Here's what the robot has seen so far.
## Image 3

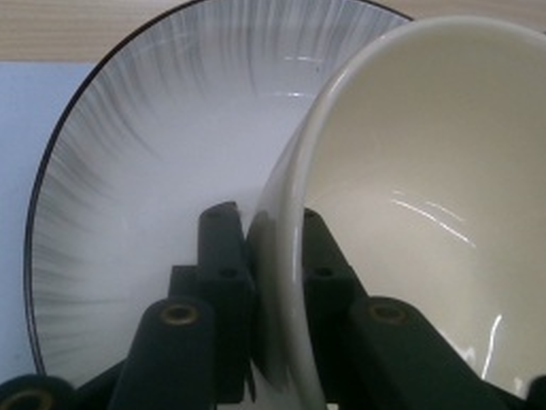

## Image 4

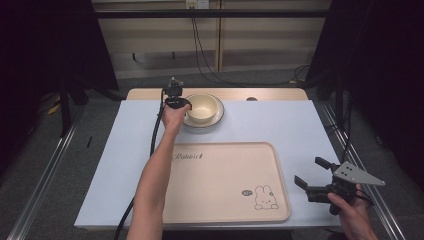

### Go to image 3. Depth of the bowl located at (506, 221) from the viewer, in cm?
13.4cm

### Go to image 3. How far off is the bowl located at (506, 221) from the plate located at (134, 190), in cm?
10.4cm

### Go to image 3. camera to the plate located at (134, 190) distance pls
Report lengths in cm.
13.0cm

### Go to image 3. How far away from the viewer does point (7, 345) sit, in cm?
11.2cm

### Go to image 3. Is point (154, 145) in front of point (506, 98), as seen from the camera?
No

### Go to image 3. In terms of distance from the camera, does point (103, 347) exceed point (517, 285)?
No

